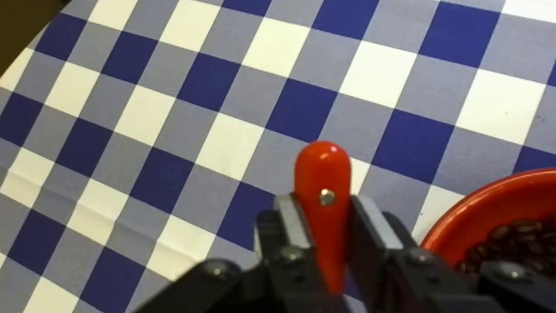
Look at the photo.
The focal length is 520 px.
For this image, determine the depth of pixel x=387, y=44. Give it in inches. Around 15.8 inches.
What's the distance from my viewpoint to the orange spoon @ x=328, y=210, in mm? 165 millimeters, roughly.
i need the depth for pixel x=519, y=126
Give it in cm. It's roughly 35.8 centimeters from the lens.
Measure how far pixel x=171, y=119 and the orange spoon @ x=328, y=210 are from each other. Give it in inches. It comes to 11.4 inches.
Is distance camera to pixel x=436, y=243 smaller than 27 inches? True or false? true
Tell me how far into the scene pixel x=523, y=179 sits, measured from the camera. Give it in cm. It's roughly 29.4 centimeters from the lens.
